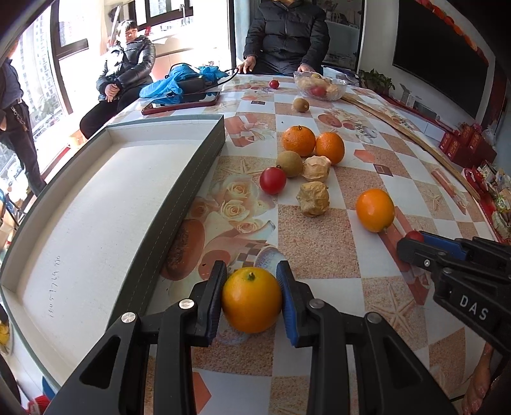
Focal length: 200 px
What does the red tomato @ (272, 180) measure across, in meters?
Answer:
0.02 m
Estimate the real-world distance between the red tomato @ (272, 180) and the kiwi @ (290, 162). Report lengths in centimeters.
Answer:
3 cm
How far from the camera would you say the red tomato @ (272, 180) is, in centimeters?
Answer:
16 cm
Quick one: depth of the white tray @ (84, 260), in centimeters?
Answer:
12 cm
